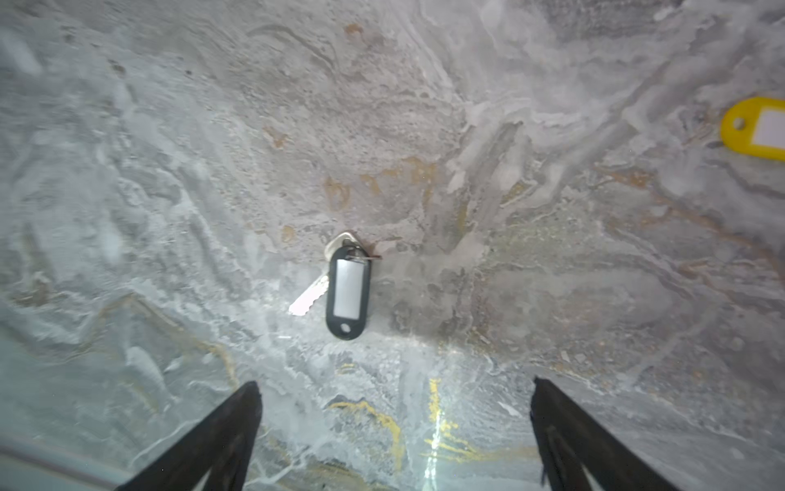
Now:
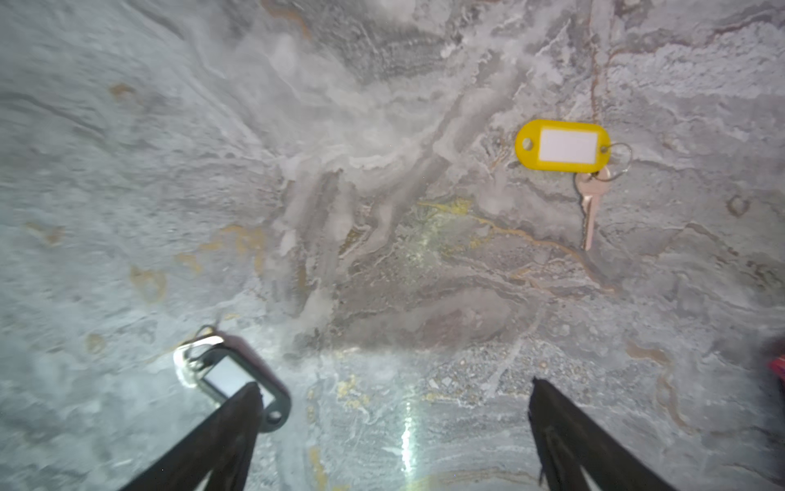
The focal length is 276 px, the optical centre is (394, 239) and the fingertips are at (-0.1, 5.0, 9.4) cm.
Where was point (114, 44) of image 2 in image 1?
out of view
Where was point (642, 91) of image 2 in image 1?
out of view
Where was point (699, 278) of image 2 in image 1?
out of view
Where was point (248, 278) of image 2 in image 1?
[415, 207]
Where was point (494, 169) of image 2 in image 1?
[688, 146]
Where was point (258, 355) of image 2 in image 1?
[407, 278]
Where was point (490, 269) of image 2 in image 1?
[657, 253]
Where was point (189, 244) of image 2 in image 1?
[374, 167]
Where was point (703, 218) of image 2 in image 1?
out of view
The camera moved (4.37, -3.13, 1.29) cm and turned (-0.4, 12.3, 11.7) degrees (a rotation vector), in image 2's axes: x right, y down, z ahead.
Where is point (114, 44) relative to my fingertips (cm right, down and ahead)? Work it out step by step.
Match in image 1: out of view, so can't triangulate
Depth: about 11.0 cm
Right of the camera: about -11.2 cm
Down from the camera: about -7.3 cm
Offset = (right, down, depth) - fingertips = (-11.2, -7.3, 11.0) - (-0.1, 5.0, 9.4) = (-11.1, -12.3, 1.6) cm
Would the fingertips close on that exact spot? no
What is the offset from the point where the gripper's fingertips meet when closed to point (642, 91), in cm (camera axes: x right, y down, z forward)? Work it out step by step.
Match in image 1: out of view, so can't triangulate
Depth: about 14.0 cm
Right of the camera: about 12.6 cm
Down from the camera: about -7.0 cm
Offset = (right, down, depth) - fingertips = (12.6, -7.0, 14.0) - (-0.1, 5.0, 9.4) = (12.7, -12.0, 4.6) cm
Would the fingertips close on that exact spot? no
